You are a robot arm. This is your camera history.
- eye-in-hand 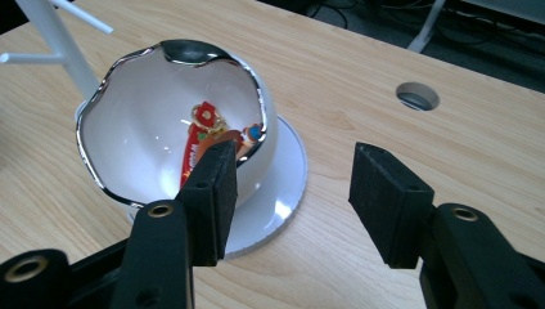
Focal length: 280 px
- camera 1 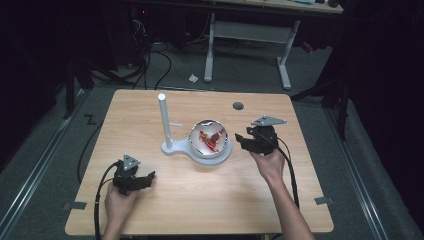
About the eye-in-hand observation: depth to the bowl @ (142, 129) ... 24 centimetres
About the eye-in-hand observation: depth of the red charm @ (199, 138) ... 24 centimetres
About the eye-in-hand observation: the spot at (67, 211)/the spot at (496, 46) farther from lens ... the spot at (496, 46)
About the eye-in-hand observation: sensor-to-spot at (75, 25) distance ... 42 centimetres
